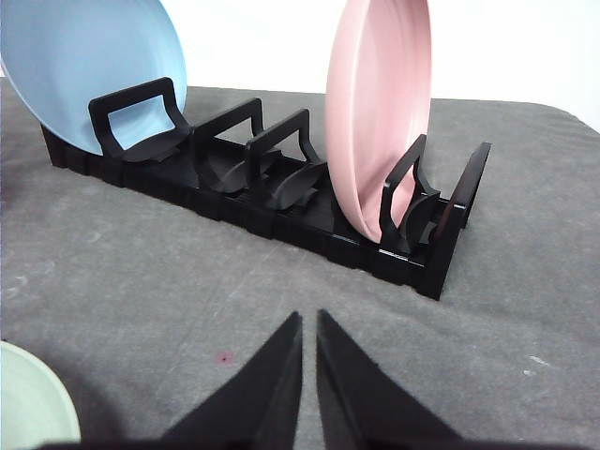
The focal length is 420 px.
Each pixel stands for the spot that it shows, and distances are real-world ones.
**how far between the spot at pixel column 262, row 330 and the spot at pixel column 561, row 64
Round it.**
0.65 meters.

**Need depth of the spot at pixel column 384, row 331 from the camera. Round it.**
0.27 meters.

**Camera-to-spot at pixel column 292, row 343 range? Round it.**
0.09 meters.

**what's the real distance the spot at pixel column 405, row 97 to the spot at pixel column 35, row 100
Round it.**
0.32 meters.

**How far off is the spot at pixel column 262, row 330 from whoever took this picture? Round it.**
0.27 meters.

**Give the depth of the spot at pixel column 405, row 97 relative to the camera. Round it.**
0.39 meters.

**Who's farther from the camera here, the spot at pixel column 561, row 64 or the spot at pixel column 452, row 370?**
The spot at pixel column 561, row 64.

